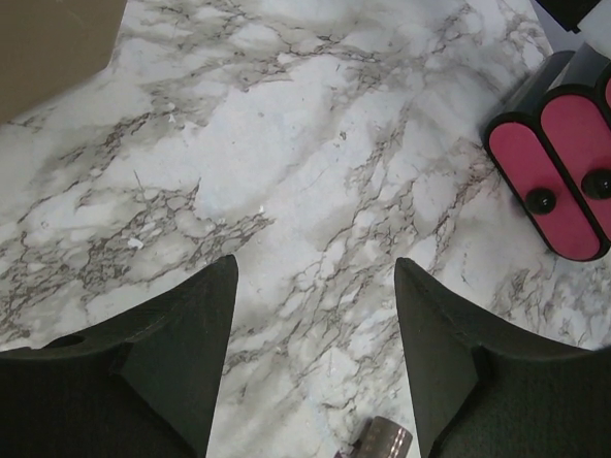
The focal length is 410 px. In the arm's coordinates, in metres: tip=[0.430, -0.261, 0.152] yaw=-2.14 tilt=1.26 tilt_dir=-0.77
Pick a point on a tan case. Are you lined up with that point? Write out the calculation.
Tan case: pixel (60, 8)
Spot straight below the gripper: (211, 303)
Error right in the image ≈ -0.099 m
Error up in the image ≈ 0.101 m
Image right, in the arm's axes = (cos(yaw), sin(yaw)) = (cos(-2.14), sin(-2.14)) = (-0.539, -0.842)
Image up, in the arm's axes = (-sin(yaw), cos(yaw)) = (0.842, -0.539)
Move = error right × image right + error up × image up = -0.099 × (-0.539, -0.842) + 0.101 × (0.842, -0.539) = (0.138, 0.029) m
New position = tip + move = (0.430, -0.261) + (0.138, 0.029) = (0.568, -0.232) m
Length of the move = √(0.138² + 0.029²) = 0.141 m
Lined up (within 0.02 m)? 0.141 ≥ 0.02, so no
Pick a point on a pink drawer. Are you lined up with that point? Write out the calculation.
Pink drawer: pixel (526, 164)
Spot straight below the gripper: (211, 303)
Error right in the image ≈ 0.308 m
Error up in the image ≈ 0.161 m
Image right, in the arm's axes = (cos(yaw), sin(yaw)) = (cos(-2.14), sin(-2.14)) = (-0.539, -0.842)
Image up, in the arm's axes = (-sin(yaw), cos(yaw)) = (0.842, -0.539)
Move = error right × image right + error up × image up = 0.308 × (-0.539, -0.842) + 0.161 × (0.842, -0.539) = (-0.030, -0.346) m
New position = tip + move = (0.430, -0.261) + (-0.030, -0.346) = (0.400, -0.607) m
Length of the move = √((-0.030)² + (-0.346)²) = 0.347 m
Lined up (within 0.02 m)? 0.347 ≥ 0.02, so no
